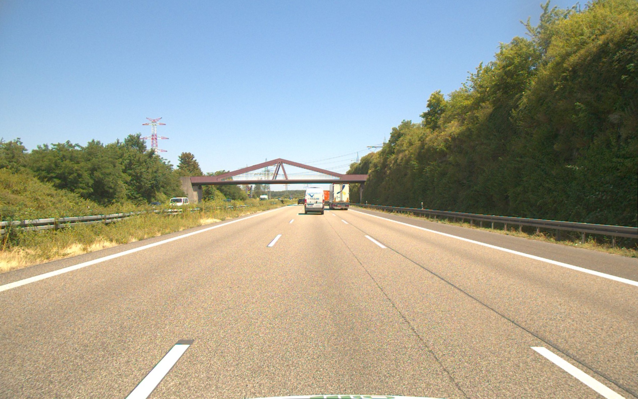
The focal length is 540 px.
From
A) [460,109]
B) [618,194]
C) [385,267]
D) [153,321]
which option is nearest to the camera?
[153,321]

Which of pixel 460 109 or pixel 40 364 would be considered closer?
pixel 40 364

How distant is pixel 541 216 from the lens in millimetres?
27849

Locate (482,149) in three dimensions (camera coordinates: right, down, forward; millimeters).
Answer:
(12134, -3437, 41136)

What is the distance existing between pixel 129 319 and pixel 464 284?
5916mm

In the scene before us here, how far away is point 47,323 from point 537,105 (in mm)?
30864

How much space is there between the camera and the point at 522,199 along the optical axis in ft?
102

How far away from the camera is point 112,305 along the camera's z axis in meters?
7.67

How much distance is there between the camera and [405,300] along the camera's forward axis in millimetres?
8206

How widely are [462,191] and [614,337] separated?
4045 centimetres

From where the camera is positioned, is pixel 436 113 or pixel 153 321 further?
pixel 436 113

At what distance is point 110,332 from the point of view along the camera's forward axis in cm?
605

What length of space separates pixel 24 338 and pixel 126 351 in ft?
4.47

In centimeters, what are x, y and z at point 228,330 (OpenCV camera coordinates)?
(-111, 148, 620)

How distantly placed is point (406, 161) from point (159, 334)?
70607 mm

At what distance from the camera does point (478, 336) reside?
6095 mm

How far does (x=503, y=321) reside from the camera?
6949 millimetres

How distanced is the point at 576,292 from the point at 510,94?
106 feet

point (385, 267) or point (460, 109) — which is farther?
point (460, 109)

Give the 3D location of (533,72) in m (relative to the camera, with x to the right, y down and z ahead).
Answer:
(15.01, -8.47, 38.47)

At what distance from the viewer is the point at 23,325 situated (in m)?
6.37

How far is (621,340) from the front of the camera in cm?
601

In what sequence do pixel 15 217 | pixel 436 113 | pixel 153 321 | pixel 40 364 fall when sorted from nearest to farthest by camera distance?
pixel 40 364, pixel 153 321, pixel 15 217, pixel 436 113
